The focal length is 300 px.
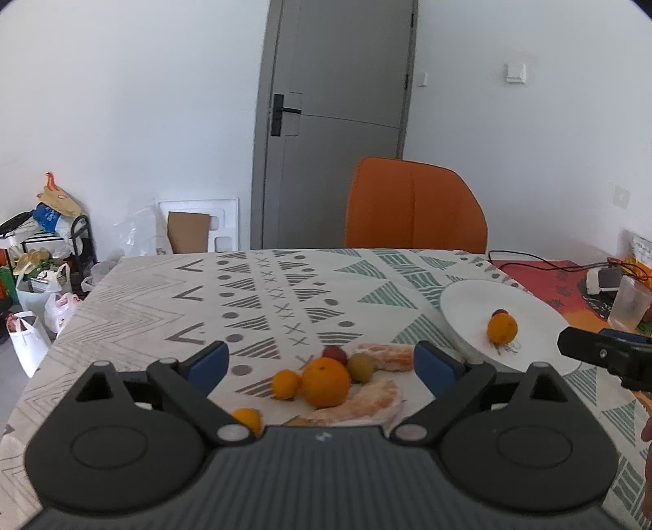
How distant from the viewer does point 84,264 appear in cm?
129.9

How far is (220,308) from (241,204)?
53.46 inches

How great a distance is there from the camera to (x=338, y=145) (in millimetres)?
1586

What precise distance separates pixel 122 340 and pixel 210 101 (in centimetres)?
145.2

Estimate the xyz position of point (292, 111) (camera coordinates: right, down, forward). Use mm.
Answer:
(-164, -852, 1435)

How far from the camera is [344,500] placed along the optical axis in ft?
0.134

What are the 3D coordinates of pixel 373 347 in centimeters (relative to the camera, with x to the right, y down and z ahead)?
(4.8, 7.2, 28.4)

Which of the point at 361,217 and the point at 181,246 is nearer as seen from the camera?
the point at 361,217

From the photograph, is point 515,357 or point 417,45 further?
point 417,45

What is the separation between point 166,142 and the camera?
132.3cm

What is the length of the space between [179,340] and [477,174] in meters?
1.270

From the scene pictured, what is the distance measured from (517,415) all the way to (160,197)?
1.725 metres

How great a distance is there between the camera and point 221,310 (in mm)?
333

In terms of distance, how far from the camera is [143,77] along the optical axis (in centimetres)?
111.6

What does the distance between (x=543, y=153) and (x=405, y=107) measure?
3.309ft

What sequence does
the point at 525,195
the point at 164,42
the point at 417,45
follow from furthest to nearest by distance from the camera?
the point at 417,45 → the point at 164,42 → the point at 525,195

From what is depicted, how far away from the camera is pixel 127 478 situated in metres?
0.038

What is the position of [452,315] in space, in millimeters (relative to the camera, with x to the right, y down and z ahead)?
(149, 50, 328)

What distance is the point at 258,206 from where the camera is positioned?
1.620 meters

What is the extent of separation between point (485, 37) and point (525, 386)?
1491mm

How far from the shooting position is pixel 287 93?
1.382m

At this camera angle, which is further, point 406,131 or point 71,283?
point 406,131

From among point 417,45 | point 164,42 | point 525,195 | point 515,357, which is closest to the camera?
point 515,357
